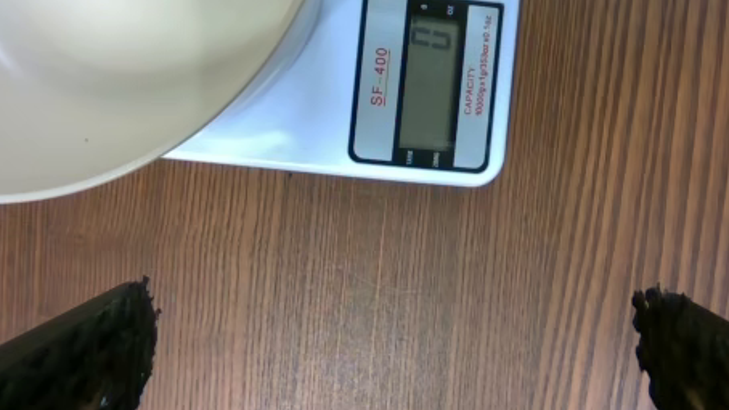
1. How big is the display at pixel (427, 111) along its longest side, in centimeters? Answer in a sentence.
Measured end to end, the display at pixel (427, 111) is approximately 5.1 cm.
